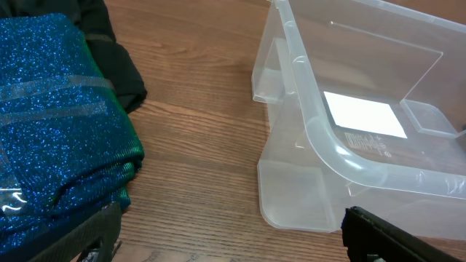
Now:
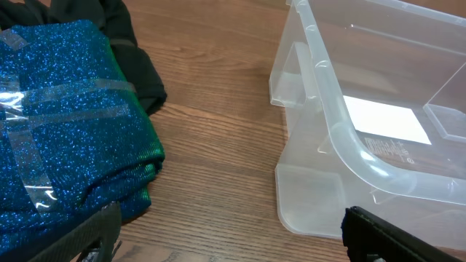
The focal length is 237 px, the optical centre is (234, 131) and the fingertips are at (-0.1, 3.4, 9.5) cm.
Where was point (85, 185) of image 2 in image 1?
[57, 185]
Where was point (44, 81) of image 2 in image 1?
[11, 77]
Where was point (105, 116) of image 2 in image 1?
[80, 114]
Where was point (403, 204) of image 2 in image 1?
[377, 196]
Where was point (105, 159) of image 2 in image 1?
[80, 158]
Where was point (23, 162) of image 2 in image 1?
out of view
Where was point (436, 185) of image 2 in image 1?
[405, 176]
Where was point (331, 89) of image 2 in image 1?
[308, 84]
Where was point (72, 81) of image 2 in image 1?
[43, 78]
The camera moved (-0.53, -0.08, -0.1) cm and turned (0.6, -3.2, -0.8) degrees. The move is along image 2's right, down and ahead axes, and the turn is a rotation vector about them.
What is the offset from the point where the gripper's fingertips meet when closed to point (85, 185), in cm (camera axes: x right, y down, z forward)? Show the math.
In image 1: (57, 185)
Lens distortion: small
Without the rotation = (57, 185) rotated by (-0.6, 3.2, 0.8) degrees = (76, 183)
Parallax in x = 76 − 85 = -9 px, too small to triangulate
Estimated depth ≈ 16.0 cm
Right of the camera = (x − centre x) × depth ÷ focal length = (85 − 234) × 16.0 ÷ 237 = -10.1 cm
Down from the camera = (y − centre y) × depth ÷ focal length = (185 − 131) × 16.0 ÷ 237 = 3.6 cm
From the fingertips = (right, down, depth) − fingertips = (-10.1, 3.6, 16.0) − (-0.1, 3.4, 9.5) = (-10.0, 0.2, 6.5) cm
Between the fingers? no
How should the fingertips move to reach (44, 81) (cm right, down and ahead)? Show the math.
In image 1: (11, 77)
Lens distortion: small
Without the rotation = (11, 77) rotated by (-0.6, 3.2, 0.8) degrees = (36, 79)
Parallax in x = 36 − 44 = -8 px, too small to triangulate
Estimated depth ≈ 19.5 cm
Right of the camera ≈ -15.8 cm
Down from the camera ≈ -4.2 cm
From the fingertips = (right, down, depth) − fingertips = (-15.8, -4.2, 19.5) − (-0.1, 3.4, 9.5) = (-15.7, -7.6, 10.0) cm
Between the fingers? no
